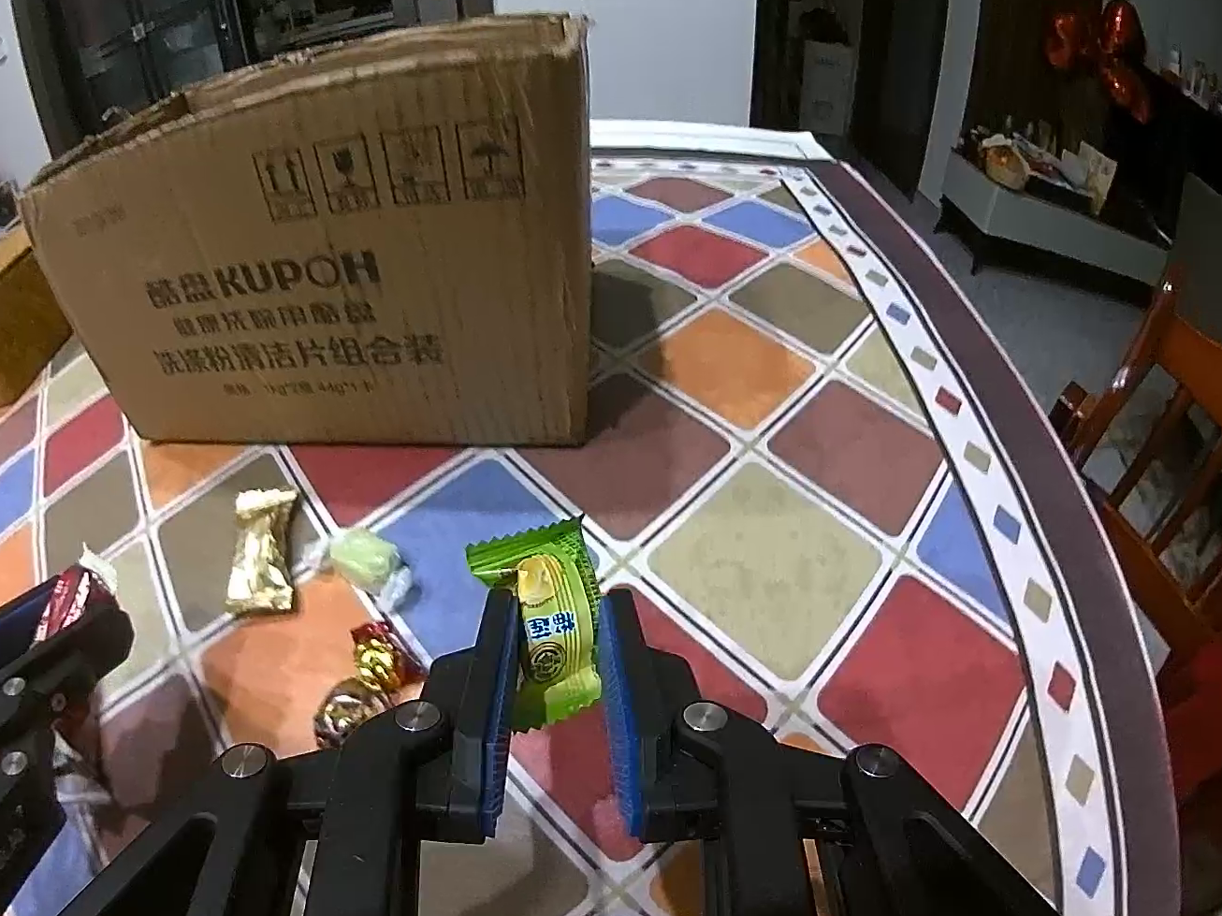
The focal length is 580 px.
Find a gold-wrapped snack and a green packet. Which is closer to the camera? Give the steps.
Gold-wrapped snack: at (260, 585), depth ≈ 18.6 cm
Green packet: at (546, 564), depth ≈ 11.8 cm
Depths: 11.8 < 18.6
Closer: green packet
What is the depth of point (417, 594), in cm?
19.1
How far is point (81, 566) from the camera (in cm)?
12.5
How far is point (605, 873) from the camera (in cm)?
12.7
